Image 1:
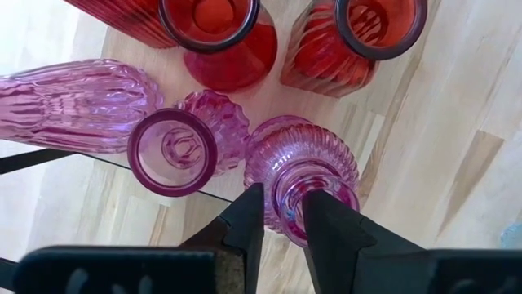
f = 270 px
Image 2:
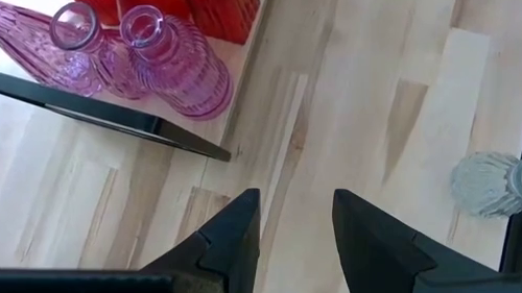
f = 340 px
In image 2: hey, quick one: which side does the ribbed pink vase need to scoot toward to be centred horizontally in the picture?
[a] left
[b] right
[b]
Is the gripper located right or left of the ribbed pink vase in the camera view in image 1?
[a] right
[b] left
[a]
